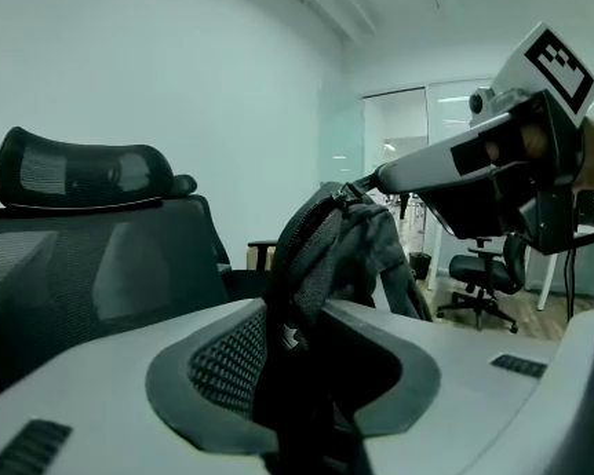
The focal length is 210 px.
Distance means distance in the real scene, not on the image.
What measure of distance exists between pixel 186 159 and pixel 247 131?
1.996 ft

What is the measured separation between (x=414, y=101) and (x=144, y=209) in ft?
11.105

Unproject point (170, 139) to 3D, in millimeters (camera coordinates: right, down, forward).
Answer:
(-863, -638, 1166)

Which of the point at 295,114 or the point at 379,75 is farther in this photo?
the point at 379,75

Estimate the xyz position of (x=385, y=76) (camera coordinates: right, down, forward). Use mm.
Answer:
(1312, -2261, 2321)

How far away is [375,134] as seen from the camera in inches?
117.43

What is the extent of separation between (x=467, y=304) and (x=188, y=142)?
2727 millimetres

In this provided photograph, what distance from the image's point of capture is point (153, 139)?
42.55 inches

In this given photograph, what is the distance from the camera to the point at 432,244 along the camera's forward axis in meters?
2.446

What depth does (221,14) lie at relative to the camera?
3.595 feet

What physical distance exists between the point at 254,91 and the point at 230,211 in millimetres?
1116

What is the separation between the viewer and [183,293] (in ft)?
1.122

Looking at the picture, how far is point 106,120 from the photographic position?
32.08 inches

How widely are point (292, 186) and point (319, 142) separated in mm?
725

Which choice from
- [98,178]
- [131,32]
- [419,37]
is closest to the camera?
[98,178]

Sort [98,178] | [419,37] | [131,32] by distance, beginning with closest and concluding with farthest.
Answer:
[98,178] < [131,32] < [419,37]

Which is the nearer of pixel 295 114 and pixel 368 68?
pixel 295 114

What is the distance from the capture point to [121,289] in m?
0.240

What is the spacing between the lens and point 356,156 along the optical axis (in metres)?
2.741

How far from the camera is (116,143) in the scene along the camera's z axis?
911mm

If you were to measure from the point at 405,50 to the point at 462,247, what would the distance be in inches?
109.18

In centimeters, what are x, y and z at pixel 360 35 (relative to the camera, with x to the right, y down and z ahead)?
(105.7, -312.5, 227.8)
